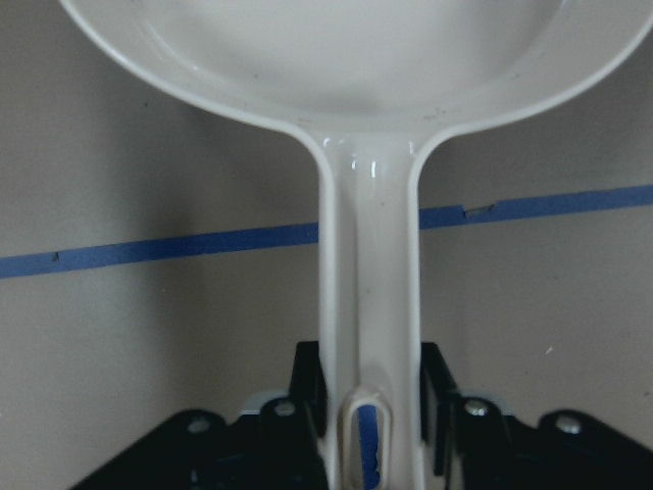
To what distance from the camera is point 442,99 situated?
0.691ft

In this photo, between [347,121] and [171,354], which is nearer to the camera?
[347,121]

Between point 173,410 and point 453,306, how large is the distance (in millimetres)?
148

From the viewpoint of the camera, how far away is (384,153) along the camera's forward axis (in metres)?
0.156

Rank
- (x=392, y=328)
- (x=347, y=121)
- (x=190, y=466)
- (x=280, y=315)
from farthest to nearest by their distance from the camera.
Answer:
1. (x=280, y=315)
2. (x=347, y=121)
3. (x=392, y=328)
4. (x=190, y=466)

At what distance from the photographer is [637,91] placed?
221 millimetres

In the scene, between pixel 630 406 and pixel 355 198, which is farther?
pixel 630 406

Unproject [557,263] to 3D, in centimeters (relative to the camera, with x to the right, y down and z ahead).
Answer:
(11.2, 1.0, 23.4)

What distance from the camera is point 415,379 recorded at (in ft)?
0.460

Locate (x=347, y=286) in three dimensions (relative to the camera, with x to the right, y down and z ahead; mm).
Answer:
(5, 14, 152)

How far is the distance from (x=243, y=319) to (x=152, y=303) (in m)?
0.044

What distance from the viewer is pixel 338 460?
0.139 m

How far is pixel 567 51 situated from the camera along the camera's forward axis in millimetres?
182

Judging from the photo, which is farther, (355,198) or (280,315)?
(280,315)

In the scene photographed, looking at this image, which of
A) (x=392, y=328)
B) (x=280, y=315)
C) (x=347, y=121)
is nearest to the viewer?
(x=392, y=328)

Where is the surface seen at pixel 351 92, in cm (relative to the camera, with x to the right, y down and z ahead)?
(0.9, -6.9, 21.4)

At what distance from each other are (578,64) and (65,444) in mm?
284

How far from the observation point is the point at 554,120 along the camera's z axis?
8.76 inches

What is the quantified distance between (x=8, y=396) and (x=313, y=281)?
160 millimetres

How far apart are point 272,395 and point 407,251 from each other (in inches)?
2.45

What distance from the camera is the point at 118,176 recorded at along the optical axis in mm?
219

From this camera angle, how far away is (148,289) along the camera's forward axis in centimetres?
22.7

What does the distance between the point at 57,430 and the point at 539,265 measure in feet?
0.829
